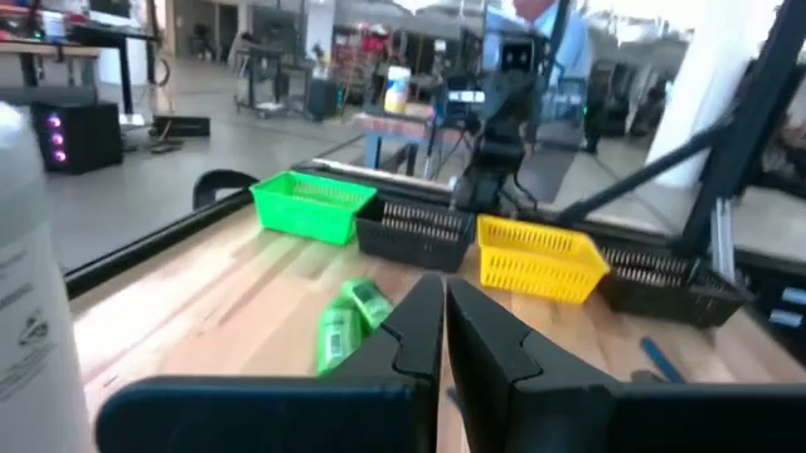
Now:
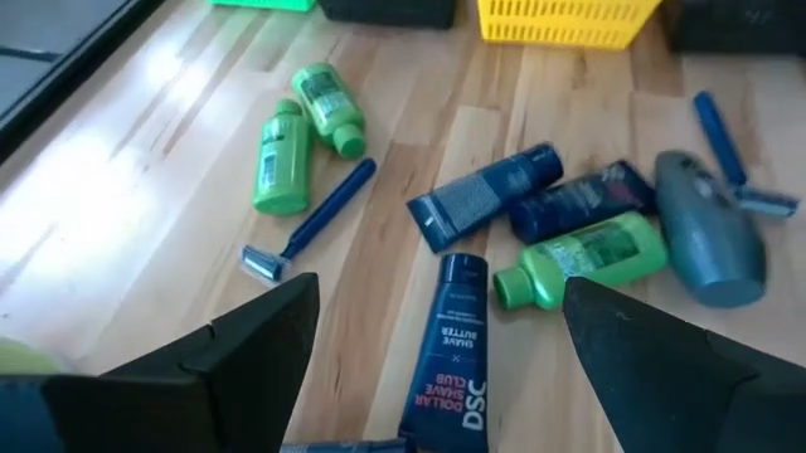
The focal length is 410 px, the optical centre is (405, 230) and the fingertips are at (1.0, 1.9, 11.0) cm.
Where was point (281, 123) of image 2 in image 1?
[340, 313]
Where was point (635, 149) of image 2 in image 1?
[611, 369]
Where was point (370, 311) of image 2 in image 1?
out of view
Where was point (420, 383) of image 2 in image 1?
out of view
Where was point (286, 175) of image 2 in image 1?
[350, 349]
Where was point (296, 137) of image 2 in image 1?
[352, 325]
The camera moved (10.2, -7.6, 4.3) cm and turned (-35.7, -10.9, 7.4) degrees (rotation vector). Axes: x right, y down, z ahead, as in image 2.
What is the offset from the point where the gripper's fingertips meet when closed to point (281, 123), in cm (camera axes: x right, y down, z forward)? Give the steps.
In image 1: (340, 313)
Lens distortion: small
Without the rotation = (340, 313) rotated by (35.7, 10.9, -7.4) degrees = (413, 49)
Disparity in x = 413 − 281 = 132 px
Pixels from centre = 413 − 405 = 8 px
Depth = (focal length × move right − pixels from centre × move ahead) ÷ disparity = (410 × 10.2 − 8 × 4.3) ÷ 132 = (4182 − 34.4) ÷ 132 = 4147.6 ÷ 132 = 31.4 cm
Right of the camera = (x − centre x) × depth ÷ focal length = (281 − 405) × 31.4 ÷ 410 = -9.5 cm
Down from the camera = (y − centre y) × depth ÷ focal length = (123 − 230) × 31.4 ÷ 410 = -8.2 cm
Offset = (right, down, depth) − fingertips = (-9.5, -8.2, 31.4) − (1.0, 1.9, 11.0) = (-10.5, -10.1, 20.4) cm
Between the fingers? no
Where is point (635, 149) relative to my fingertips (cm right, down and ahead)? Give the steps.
In image 1: (611, 369)
Lens distortion: small
Without the rotation = (611, 369) rotated by (35.7, 10.9, -7.4) degrees = (726, 67)
Disparity in x = 726 − 635 = 91 px
Pixels from centre = 726 − 405 = 321 px
Depth = (focal length × move right − pixels from centre × move ahead) ÷ disparity = (410 × 10.2 − 321 × 4.3) ÷ 91 = (4182 − 1380.3) ÷ 91 = 2801.7 ÷ 91 = 30.8 cm
Right of the camera = (x − centre x) × depth ÷ focal length = (635 − 405) × 30.8 ÷ 410 = 17.3 cm
Down from the camera = (y − centre y) × depth ÷ focal length = (149 − 230) × 30.8 ÷ 410 = -6.1 cm
Offset = (right, down, depth) − fingertips = (17.3, -6.1, 30.8) − (1.0, 1.9, 11.0) = (16.3, -8.0, 19.8) cm
Between the fingers? no
